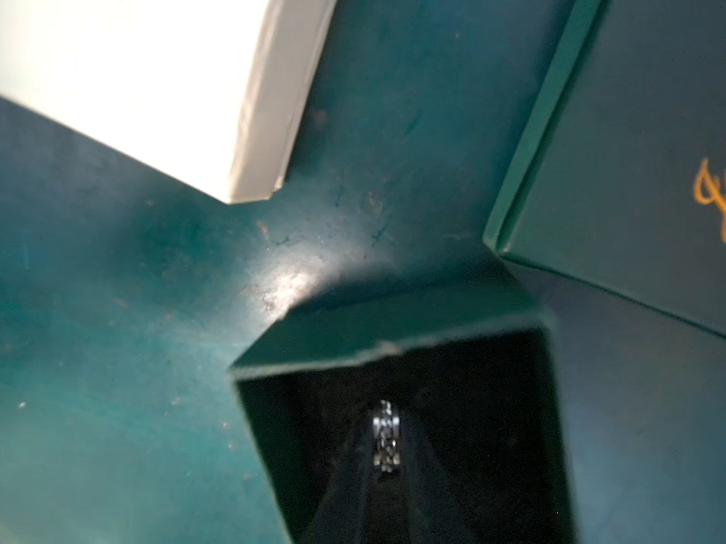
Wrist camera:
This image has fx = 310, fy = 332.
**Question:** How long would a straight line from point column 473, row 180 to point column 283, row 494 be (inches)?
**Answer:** 4.4 in.

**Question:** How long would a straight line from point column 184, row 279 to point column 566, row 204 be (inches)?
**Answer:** 4.9 in.

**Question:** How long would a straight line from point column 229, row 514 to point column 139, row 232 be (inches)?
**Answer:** 4.5 in.

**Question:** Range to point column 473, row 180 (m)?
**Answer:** 0.094 m.

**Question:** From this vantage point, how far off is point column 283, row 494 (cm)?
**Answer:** 10.2 cm.

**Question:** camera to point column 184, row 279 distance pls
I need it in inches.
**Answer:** 4.6 in.

